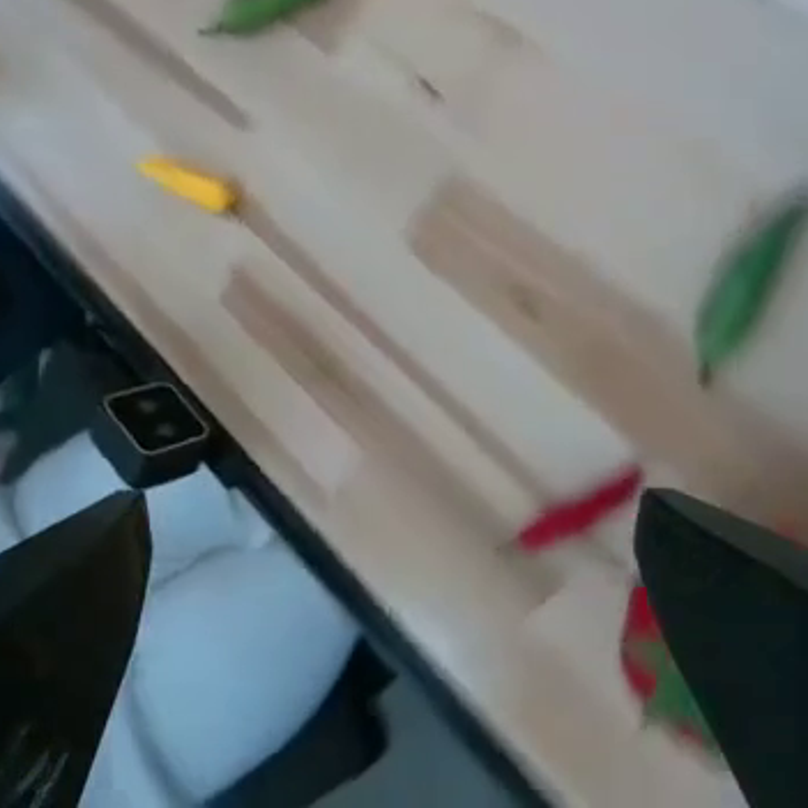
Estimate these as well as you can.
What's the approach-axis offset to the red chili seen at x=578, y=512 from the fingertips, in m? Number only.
0.149
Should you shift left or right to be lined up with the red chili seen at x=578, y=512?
right
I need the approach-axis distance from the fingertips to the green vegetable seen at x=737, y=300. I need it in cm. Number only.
12.7
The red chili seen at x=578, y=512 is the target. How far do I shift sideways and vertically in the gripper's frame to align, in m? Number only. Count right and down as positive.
+0.083, +0.081
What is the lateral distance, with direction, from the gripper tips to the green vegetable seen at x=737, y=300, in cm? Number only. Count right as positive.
+11.4
